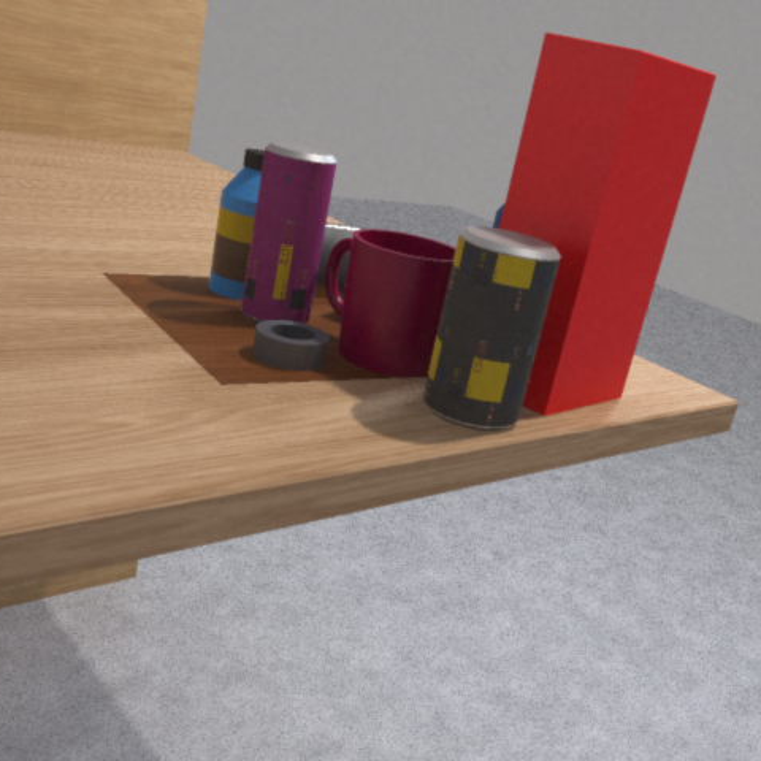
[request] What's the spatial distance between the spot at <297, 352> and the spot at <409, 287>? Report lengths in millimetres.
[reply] 89 millimeters
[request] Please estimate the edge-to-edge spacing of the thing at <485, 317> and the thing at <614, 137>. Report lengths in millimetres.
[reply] 20 millimeters
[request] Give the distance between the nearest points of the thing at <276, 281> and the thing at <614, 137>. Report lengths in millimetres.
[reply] 133 millimeters
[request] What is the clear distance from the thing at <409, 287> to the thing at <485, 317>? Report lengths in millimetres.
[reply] 26 millimeters
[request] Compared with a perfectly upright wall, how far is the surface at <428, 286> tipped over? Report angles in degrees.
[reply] 2 deg
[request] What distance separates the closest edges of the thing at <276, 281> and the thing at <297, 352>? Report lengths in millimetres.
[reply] 34 millimeters
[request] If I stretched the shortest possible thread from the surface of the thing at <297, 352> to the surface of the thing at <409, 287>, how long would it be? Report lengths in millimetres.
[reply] 16 millimeters
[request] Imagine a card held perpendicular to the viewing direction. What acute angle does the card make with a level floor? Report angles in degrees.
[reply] 71 deg
